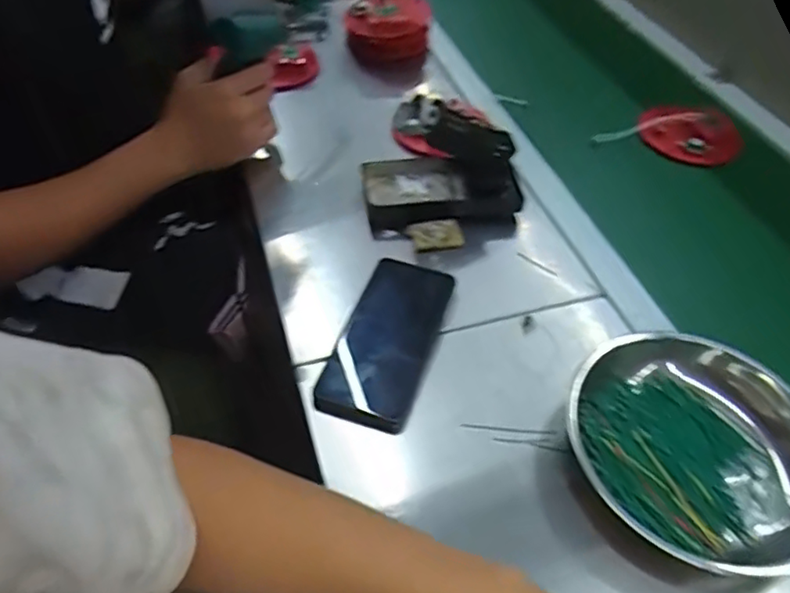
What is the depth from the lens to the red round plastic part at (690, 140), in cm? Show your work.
Edge pixels: (638, 133), (742, 140)
True size across the line of sight ≈ 12.9 cm
Size in pixels = √((742 - 638)² + (140 - 133)²) = 104 px
Focal length ≈ 610 px
Distance = focal length × true size / size in pixels = 610 × 12.9 / 104 = 75.7 cm
